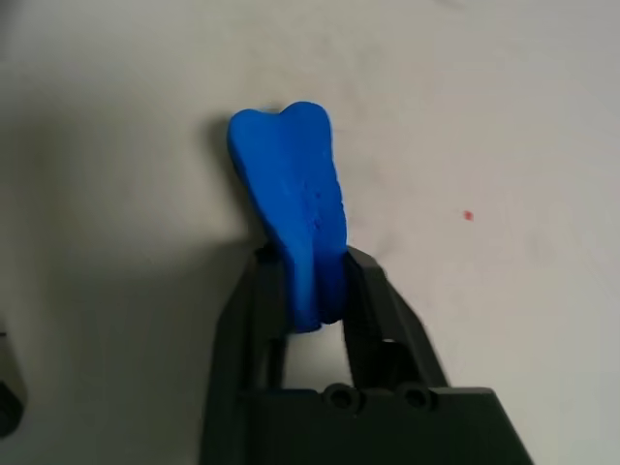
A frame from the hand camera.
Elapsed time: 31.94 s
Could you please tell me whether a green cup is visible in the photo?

No, there isn't one.

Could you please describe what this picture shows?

A dark gripper is holding a blue, smooth, putty-like piece above a pale surface with a small red speck on it.

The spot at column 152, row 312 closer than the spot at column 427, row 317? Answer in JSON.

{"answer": true}

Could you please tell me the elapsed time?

31.94 s

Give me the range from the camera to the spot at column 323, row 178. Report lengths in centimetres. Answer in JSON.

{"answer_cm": 12.2}

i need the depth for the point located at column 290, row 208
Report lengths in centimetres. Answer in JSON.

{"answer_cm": 11.7}

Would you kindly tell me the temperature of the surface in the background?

I'm sorry, but I can't tell its temperature from a photo.

